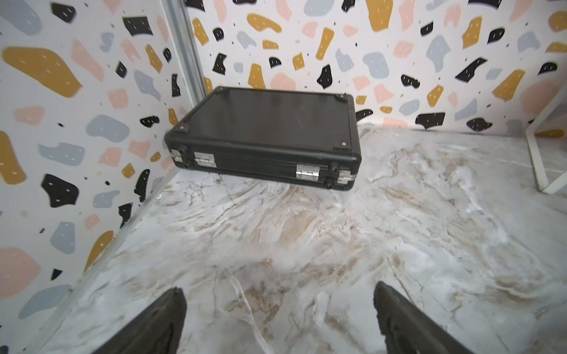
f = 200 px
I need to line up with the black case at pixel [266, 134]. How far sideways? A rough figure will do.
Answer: Left by 2 cm.
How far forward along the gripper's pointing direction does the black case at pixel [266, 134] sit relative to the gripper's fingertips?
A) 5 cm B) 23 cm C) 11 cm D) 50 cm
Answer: B) 23 cm
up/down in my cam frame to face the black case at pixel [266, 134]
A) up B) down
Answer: A) up
